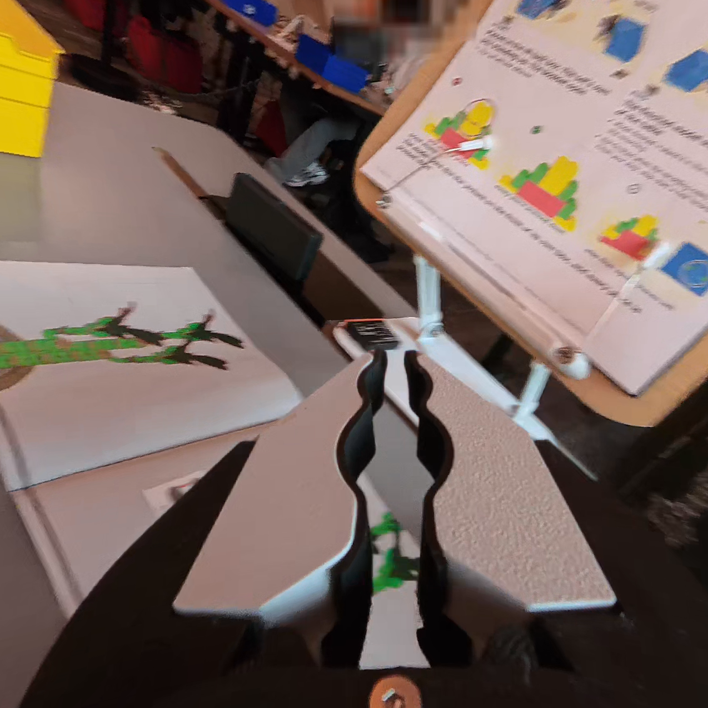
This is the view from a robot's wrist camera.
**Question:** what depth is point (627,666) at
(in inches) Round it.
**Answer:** Somewhere near 2 inches.

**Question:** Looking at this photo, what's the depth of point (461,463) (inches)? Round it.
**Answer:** It's roughly 3 inches from the lens.

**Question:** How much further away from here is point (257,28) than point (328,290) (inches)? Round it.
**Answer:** Point (257,28) is 74 inches farther back.

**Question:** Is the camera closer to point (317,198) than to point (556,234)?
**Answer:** No.

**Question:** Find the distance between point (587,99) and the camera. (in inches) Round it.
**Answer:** Somewhere near 12 inches.

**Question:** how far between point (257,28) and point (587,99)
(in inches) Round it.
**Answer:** 103 inches or so.

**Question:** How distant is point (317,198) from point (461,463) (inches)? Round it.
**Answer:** Just about 121 inches.

